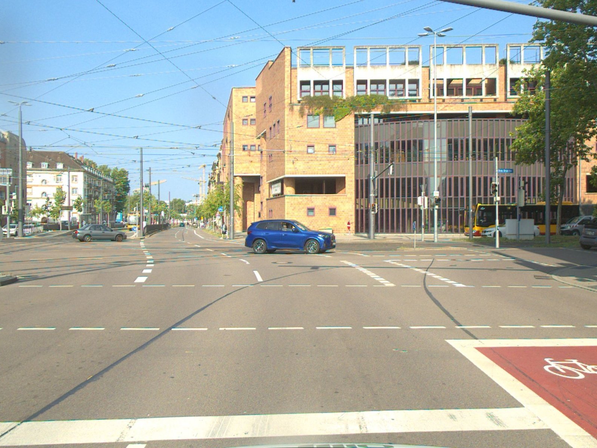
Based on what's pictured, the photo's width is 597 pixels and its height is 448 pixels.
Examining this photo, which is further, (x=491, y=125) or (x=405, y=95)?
(x=405, y=95)

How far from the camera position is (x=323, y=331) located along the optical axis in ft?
27.8

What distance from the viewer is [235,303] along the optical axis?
37.3ft

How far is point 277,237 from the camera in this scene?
2951cm

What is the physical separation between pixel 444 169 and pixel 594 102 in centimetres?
2984

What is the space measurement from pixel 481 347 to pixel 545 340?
1133 mm

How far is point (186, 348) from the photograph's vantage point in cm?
733

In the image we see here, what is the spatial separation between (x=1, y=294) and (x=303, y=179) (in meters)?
59.0

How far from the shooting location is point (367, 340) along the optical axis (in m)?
7.89

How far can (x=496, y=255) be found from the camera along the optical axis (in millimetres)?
26017

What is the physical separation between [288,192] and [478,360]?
62.3 meters

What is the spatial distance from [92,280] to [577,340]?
12201 mm

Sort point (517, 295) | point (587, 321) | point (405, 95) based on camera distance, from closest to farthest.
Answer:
point (587, 321) → point (517, 295) → point (405, 95)

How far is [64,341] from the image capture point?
7.76 m

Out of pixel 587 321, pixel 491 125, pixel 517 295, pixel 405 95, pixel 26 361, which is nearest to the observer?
pixel 26 361

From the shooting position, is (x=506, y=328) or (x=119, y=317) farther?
(x=119, y=317)

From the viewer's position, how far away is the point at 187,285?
578 inches

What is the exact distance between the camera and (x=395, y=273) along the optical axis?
60.2ft

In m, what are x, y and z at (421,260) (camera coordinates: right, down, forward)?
(4.87, 1.39, 23.73)

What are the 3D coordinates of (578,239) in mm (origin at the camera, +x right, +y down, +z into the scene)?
(13904, 705, 29523)

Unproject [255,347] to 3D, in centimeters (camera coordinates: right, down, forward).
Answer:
(-52, 145, 743)

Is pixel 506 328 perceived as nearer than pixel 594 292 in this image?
Yes

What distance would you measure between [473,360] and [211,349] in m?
3.05
